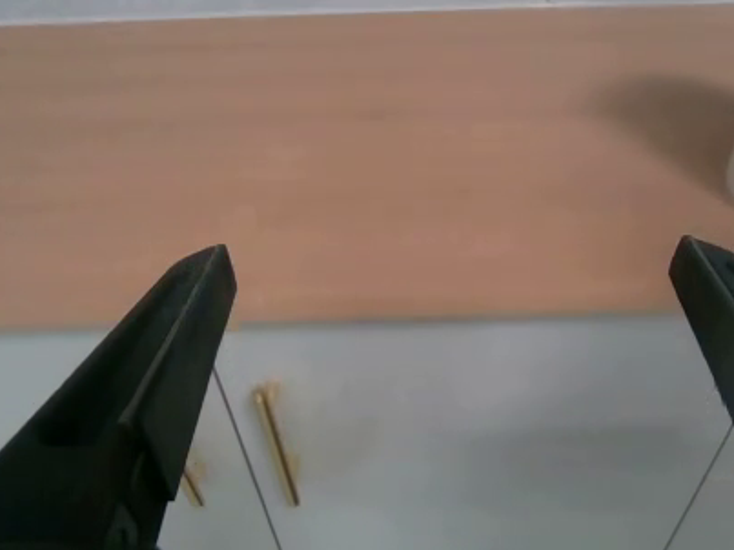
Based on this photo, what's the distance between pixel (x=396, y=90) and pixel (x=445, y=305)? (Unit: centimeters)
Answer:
33.2 centimeters
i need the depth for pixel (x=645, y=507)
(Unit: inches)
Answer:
21.8 inches
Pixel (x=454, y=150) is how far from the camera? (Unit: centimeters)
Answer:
50.2 centimeters
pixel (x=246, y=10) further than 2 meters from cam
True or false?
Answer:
False
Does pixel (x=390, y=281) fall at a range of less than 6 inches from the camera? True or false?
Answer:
False
